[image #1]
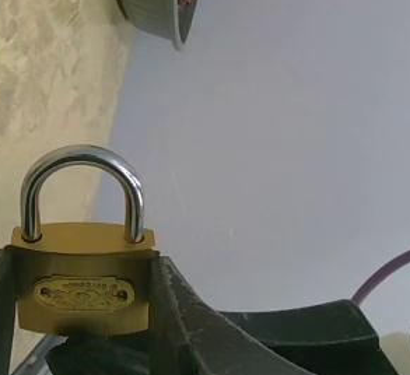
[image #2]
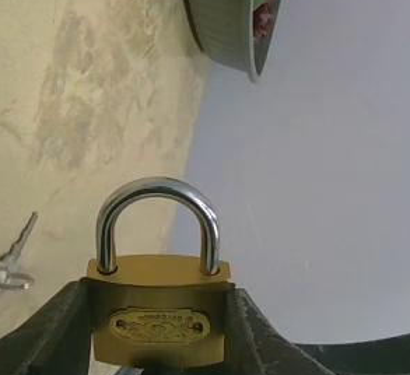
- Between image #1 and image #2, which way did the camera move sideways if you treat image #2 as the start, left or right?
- Right
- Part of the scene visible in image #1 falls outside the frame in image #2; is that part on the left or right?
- Right
